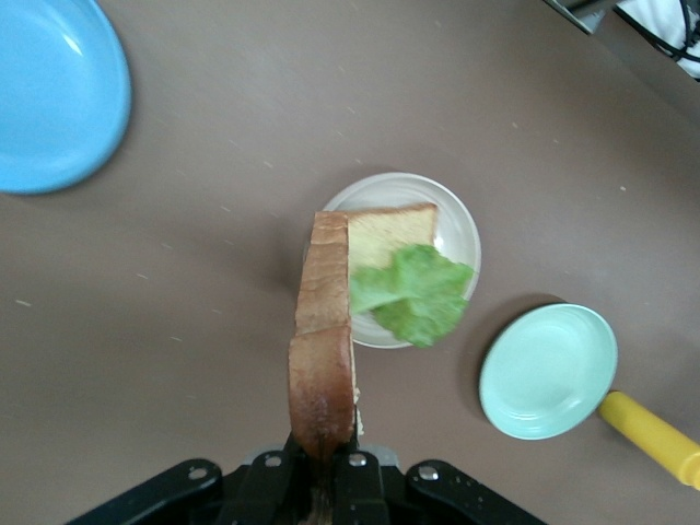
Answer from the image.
point x=21, y=185/point x=596, y=294 closer to camera: Point x=21, y=185
point x=520, y=302/point x=30, y=349 closer to camera: Point x=30, y=349
point x=207, y=455/point x=31, y=22 closer to camera: Point x=31, y=22
line length point x=520, y=302 to point x=207, y=455: 0.43 m
depth reading for point x=518, y=399: 0.58 m
point-to-point distance point x=596, y=294–point x=31, y=22: 0.68 m
distance point x=21, y=185 to point x=518, y=399: 0.62 m
